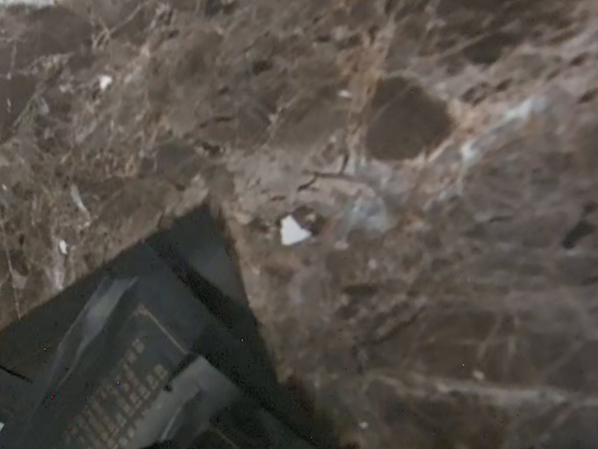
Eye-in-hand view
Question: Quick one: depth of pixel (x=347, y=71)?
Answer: 12.8 cm.

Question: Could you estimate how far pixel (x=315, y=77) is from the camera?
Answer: 13.0 cm.

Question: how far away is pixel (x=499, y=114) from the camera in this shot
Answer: 11.9 cm.

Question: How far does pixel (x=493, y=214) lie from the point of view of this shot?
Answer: 11.6 cm.

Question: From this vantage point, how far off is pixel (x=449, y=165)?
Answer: 12.0 cm.

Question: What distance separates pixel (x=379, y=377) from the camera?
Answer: 11.6 cm.

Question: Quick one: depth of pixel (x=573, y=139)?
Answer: 11.6 cm.

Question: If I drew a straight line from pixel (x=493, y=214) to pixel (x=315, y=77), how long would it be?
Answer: 4.6 cm.

